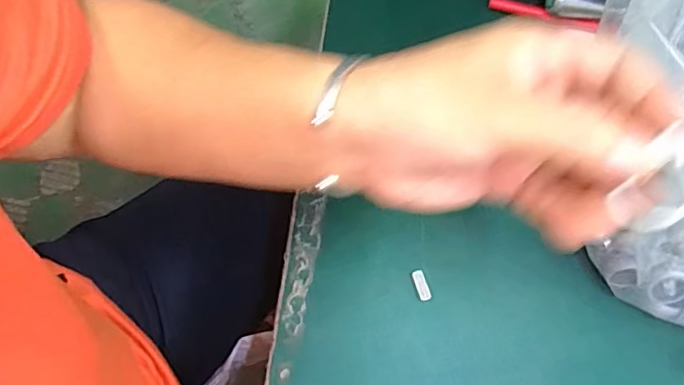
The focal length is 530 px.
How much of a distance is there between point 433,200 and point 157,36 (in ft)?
0.515

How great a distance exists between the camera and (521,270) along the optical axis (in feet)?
1.195

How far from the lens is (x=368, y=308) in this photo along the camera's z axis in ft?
1.136

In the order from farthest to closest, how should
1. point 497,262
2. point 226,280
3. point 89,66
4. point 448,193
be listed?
point 226,280, point 497,262, point 89,66, point 448,193

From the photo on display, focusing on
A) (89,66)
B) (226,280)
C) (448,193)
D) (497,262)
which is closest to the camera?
(448,193)

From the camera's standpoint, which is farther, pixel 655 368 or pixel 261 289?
pixel 261 289

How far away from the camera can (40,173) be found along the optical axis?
44.22 inches

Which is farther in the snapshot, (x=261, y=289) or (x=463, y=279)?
(x=261, y=289)

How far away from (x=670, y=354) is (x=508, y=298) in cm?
11.1

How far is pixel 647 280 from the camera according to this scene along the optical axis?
325 millimetres

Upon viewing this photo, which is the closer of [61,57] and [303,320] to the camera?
[61,57]

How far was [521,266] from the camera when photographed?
36.5cm

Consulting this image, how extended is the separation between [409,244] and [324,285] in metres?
0.065

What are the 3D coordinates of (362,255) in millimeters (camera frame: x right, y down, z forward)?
(14, 43, 358)

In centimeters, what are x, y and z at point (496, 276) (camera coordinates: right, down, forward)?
(10.6, 5.8, 36.1)

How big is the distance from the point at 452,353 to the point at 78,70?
268 millimetres

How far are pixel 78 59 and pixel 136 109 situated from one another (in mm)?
33

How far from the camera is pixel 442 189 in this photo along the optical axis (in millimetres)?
217

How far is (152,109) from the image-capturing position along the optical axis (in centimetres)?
25.3

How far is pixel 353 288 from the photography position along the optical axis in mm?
351

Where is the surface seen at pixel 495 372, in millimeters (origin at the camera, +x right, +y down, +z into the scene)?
(98, 115, 335)

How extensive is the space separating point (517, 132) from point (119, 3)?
0.214 meters

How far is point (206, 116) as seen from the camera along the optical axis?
0.243 m
